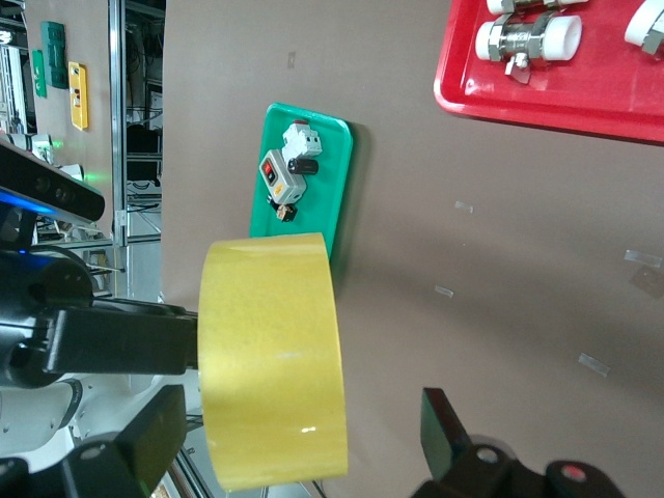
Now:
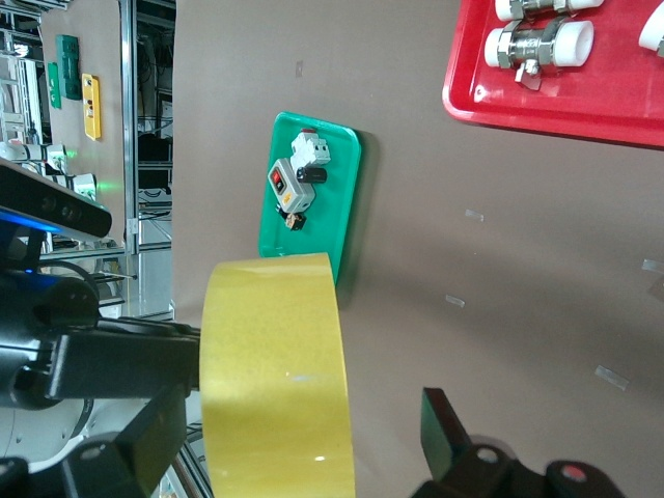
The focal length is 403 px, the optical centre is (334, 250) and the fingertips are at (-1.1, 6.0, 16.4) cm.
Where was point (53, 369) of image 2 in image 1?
[50, 345]
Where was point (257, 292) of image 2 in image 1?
[254, 267]
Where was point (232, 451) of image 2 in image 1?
[227, 423]
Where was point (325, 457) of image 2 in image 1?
[318, 427]
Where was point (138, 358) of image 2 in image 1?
[134, 335]
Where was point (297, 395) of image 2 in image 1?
[292, 364]
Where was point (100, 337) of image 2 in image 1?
[97, 314]
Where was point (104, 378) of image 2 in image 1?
[100, 354]
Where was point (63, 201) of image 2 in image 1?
[57, 183]
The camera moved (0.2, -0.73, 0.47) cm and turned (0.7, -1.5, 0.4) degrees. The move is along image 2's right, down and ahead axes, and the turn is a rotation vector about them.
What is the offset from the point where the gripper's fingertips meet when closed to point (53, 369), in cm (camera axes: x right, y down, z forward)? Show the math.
In image 1: (50, 345)
Lens distortion: small
Corrected for the turn = (50, 345) rotated by (-0.7, 1.5, -0.4) degrees = (65, 350)
Parallax in y = 350 − 369 = -19 px
Pixels from centre = 350 − 250 = 100 px
Depth = (focal length × move down − pixels from centre × move ahead) ÷ parallax = (403 × (-0.73) − 100 × 0.47) ÷ (-19) = (-294.19 − 47) ÷ (-19) = -341.19 ÷ (-19) = 18.0 cm
Right of the camera ≈ -12.8 cm
Down from the camera ≈ 5.4 cm
Offset = (right, down, depth) − fingertips = (-12.8, 5.4, 18.0) − (-1.1, 6.0, 16.4) = (-11.7, -0.6, 1.6) cm
Would closing now pinch that exact spot? no
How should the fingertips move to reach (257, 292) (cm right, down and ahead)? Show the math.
In image 1: (254, 267)
Lens distortion: small
Corrected for the turn = (254, 267) rotated by (-0.7, 1.5, -0.4) degrees = (265, 272)
Parallax in y = 272 − 292 = -20 px
Pixels from centre = 272 − 250 = 22 px
Depth = (focal length × move down − pixels from centre × move ahead) ÷ parallax = (403 × (-0.73) − 22 × 0.47) ÷ (-20) = (-294.19 − 10.34) ÷ (-20) = -304.53 ÷ (-20) = 15.2 cm
Right of the camera = (x − centre x) × depth ÷ focal length = (257 − 334) × 15.2 ÷ 403 = -2.9 cm
Down from the camera = (y − centre y) × depth ÷ focal length = (292 − 250) × 15.2 ÷ 403 = 1.6 cm
Offset = (right, down, depth) − fingertips = (-2.9, 1.6, 15.2) − (-1.1, 6.0, 16.4) = (-1.8, -4.4, -1.2) cm
Would closing now pinch that exact spot? no
